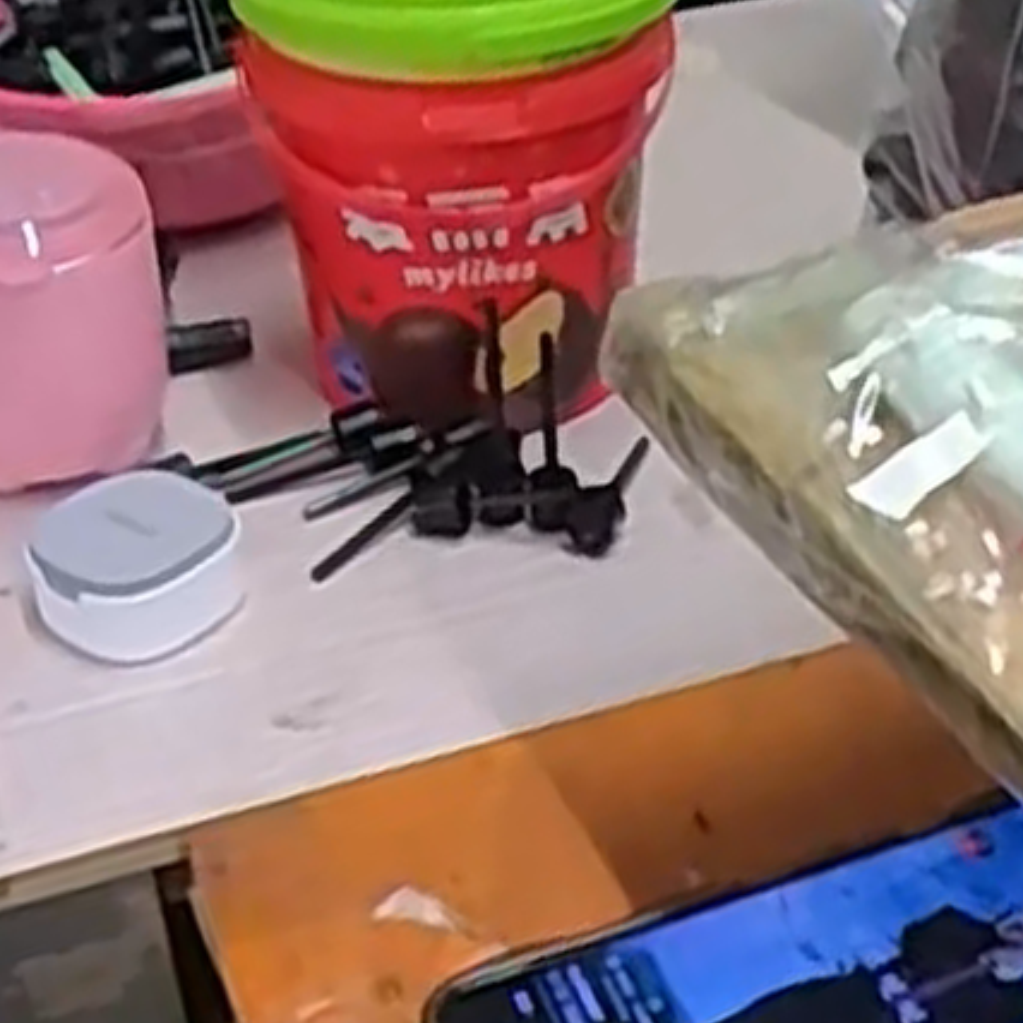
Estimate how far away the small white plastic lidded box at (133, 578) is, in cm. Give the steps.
Opposite edges: (25, 567), (241, 567)
Physical size ≈ 6.1 cm
Size in pixels = 241 - 25 = 216 px
Focal length ≈ 1880 px
Distance = focal length * physical size / size in pixels = 1880 * 6.1 / 216 = 53.1 cm
